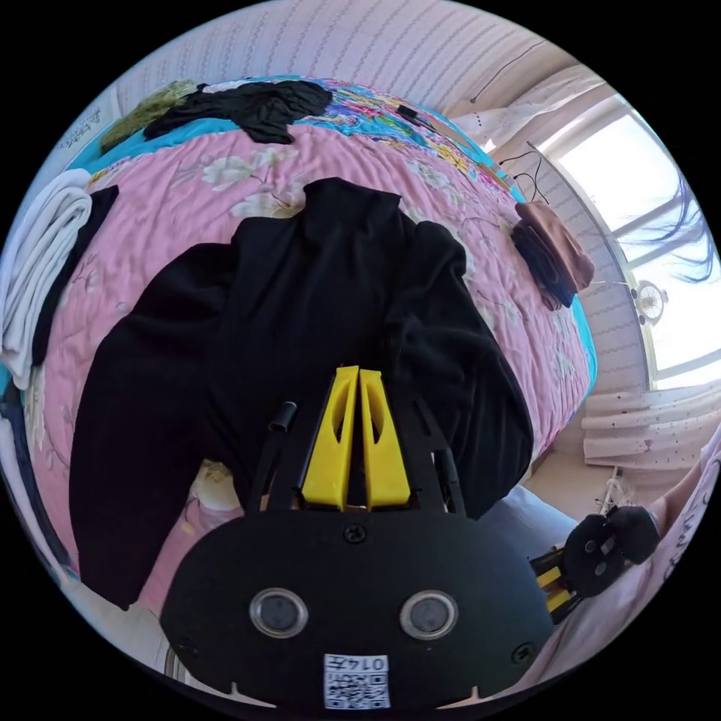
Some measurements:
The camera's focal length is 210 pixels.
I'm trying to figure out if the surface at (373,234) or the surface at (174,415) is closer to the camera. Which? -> surface at (174,415)
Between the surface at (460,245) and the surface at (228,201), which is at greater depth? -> surface at (460,245)
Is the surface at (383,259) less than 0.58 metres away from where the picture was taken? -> Yes
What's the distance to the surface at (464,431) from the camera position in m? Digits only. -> 0.265
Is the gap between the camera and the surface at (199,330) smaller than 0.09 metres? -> No
